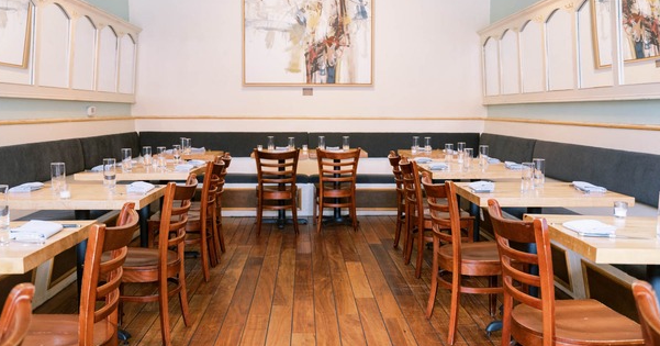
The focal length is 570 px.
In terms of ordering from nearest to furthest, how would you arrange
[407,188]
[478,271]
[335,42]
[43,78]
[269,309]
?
[478,271] → [269,309] → [407,188] → [43,78] → [335,42]

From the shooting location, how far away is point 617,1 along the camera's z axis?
4.76 metres

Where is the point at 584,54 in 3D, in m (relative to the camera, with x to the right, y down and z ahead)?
(2.41, -1.12, 5.40)

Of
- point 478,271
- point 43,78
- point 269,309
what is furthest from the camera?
point 43,78

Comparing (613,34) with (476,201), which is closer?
(476,201)

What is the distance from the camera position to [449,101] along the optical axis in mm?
8132

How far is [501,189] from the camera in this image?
11.7ft

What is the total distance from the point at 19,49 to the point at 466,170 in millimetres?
4087

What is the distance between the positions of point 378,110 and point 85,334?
6.51 meters

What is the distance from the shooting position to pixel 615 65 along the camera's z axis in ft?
15.9

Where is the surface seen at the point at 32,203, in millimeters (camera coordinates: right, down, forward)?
(-1599, 165, 3018)

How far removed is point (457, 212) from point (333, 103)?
504 cm

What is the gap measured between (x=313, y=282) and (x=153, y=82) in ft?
15.5

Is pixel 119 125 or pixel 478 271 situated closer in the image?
pixel 478 271

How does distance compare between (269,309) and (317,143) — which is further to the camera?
(317,143)

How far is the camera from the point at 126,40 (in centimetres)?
755

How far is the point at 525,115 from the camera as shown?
22.8ft

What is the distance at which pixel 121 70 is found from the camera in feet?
24.2

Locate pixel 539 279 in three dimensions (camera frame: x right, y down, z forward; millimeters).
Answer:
(802, 407, 2203)

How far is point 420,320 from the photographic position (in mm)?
3635

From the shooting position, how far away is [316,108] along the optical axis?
316 inches

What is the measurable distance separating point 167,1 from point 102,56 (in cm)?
142

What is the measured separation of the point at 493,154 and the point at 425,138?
993 millimetres
